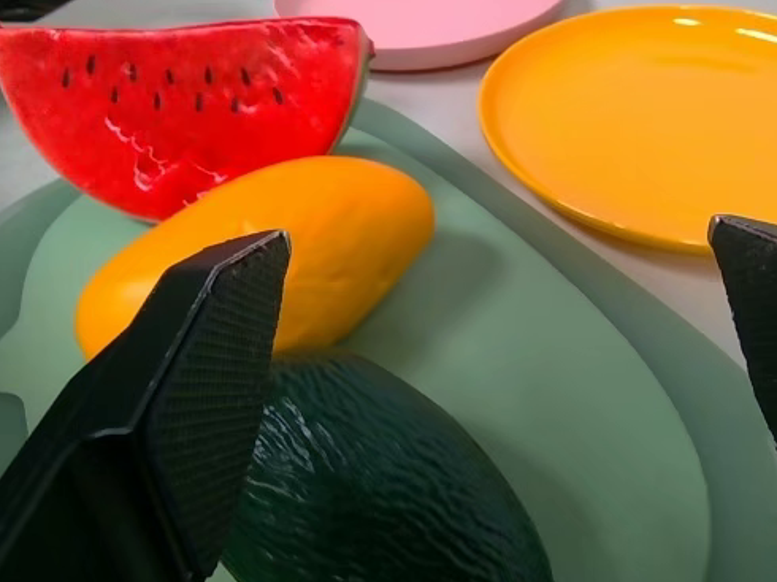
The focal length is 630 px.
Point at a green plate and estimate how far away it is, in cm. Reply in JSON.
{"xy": [562, 487], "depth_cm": 16.7}
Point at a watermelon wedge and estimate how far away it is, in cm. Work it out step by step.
Location: (149, 118)
Edges: (21, 123), (349, 116)
Size in the image = √((349 − 21)² + (123 − 116)²) = 328 px
Actual size ≈ 13.0 cm
Distance from the camera = focal length × actual size ÷ size in the image = 630 × 13.0 ÷ 328 = 25.0 cm
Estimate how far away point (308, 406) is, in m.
0.131
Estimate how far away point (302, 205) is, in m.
0.184
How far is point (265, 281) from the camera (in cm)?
9.1
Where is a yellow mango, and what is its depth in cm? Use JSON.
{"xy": [357, 218], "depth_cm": 19.0}
